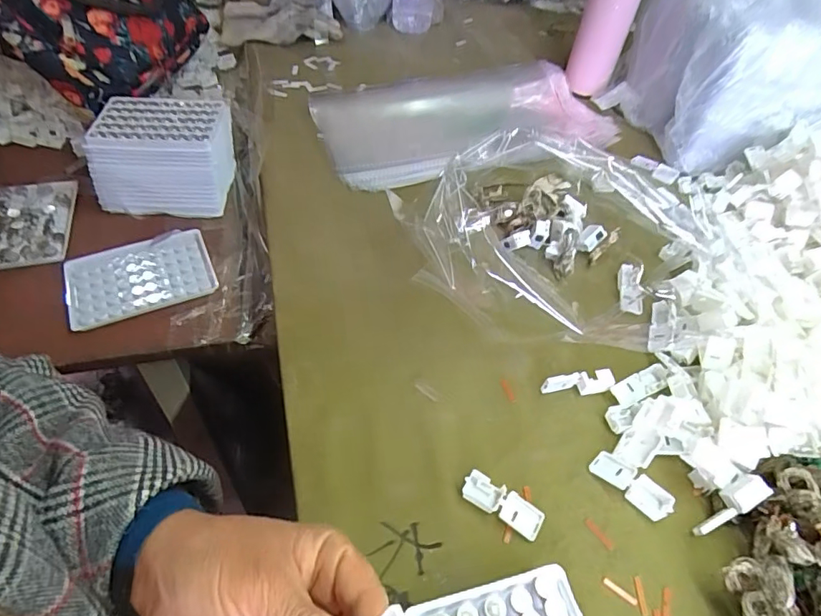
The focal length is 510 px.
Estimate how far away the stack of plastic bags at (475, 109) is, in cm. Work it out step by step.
Endpoints: (333, 164), (612, 120)
Physical size ≈ 35.1 cm
Size in the image = √((612 - 333)² + (164 - 120)²) = 282 px
Distance = focal length · physical size / size in the image = 510 · 35.1 / 282 = 63.5 cm
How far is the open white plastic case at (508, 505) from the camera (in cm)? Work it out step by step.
Endpoints: (464, 478), (541, 528)
Physical size ≈ 6.1 cm
Size in the image = √((541 - 464)² + (528 - 478)²) = 92 px
Distance = focal length · physical size / size in the image = 510 · 6.1 / 92 = 33.8 cm
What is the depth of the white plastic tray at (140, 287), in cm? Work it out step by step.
Endpoints: (64, 298), (210, 258)
Physical size ≈ 14.8 cm
Size in the image = √((210 - 64)² + (298 - 258)²) = 151 px
Distance = focal length · physical size / size in the image = 510 · 14.8 / 151 = 50.0 cm
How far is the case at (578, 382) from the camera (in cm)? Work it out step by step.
Endpoints: (540, 389), (615, 379)
Physical size ≈ 5.9 cm
Size in the image = √((615 - 540)² + (389 - 379)²) = 76 px
Distance = focal length · physical size / size in the image = 510 · 5.9 / 76 = 39.6 cm
